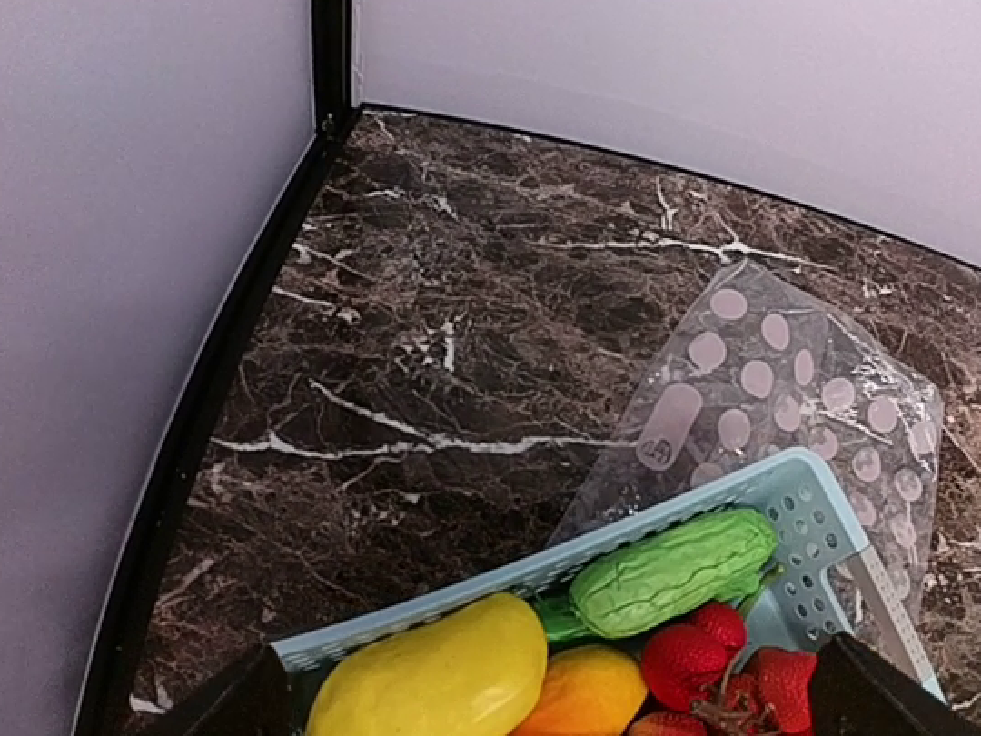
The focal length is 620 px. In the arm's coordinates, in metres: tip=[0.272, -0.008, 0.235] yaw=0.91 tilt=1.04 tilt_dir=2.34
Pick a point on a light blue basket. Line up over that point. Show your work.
Light blue basket: pixel (794, 487)
Going straight down, the gripper lands at: (465, 711)
Error right in the image ≈ 0.170 m
Error up in the image ≈ 0.108 m
Image right, in the arm's axes = (cos(yaw), sin(yaw)) = (cos(0.91), sin(0.91)) = (0.614, 0.790)
Image up, in the arm's axes = (-sin(yaw), cos(yaw)) = (-0.790, 0.614)
Move = error right × image right + error up × image up = 0.170 × (0.614, 0.790) + 0.108 × (-0.790, 0.614) = (0.019, 0.201) m
New position = tip + move = (0.272, -0.008) + (0.019, 0.201) = (0.291, 0.193) m
Distance to move = √(0.019² + 0.201²) = 0.202 m
Already lined up (within 0.02 m)? 0.202 ≥ 0.02, so no
